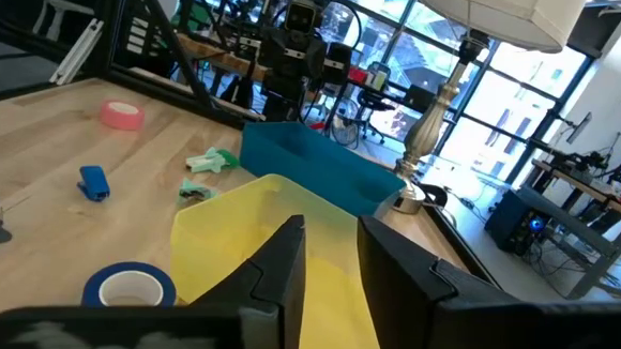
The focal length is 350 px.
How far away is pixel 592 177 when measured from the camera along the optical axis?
333.9 centimetres

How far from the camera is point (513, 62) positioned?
4141mm

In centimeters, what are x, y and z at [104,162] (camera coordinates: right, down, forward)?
(-25.7, -1.5, 42.8)

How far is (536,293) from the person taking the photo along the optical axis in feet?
8.942

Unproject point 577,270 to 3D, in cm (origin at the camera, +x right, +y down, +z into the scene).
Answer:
(238.0, 85.5, 310.6)

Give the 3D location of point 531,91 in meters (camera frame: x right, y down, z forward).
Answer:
(2.643, -0.991, 4.170)

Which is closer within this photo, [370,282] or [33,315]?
[33,315]

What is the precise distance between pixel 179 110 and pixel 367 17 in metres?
4.012

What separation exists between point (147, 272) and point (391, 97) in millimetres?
4304

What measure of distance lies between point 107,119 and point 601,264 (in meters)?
3.555

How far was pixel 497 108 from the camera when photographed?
4.310 meters

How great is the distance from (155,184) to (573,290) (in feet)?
11.692

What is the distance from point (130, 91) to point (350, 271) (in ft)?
1.862

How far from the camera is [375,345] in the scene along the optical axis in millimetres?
330

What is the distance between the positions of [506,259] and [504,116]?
1986mm

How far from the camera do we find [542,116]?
165.61 inches

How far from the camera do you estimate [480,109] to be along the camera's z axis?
14.288 ft

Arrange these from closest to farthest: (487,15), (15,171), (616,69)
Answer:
(15,171) → (487,15) → (616,69)

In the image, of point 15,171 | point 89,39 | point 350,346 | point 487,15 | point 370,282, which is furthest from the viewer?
point 89,39

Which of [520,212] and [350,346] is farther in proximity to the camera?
[520,212]

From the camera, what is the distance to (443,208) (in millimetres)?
760

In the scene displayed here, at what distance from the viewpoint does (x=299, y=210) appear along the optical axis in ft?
1.396

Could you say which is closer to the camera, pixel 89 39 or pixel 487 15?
pixel 487 15
